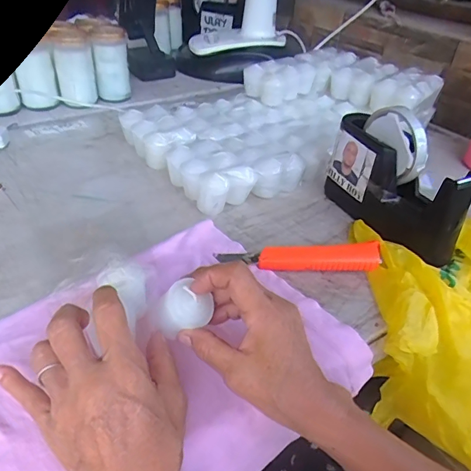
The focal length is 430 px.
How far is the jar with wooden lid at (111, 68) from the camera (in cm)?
77.1
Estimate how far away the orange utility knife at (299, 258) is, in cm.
43.9
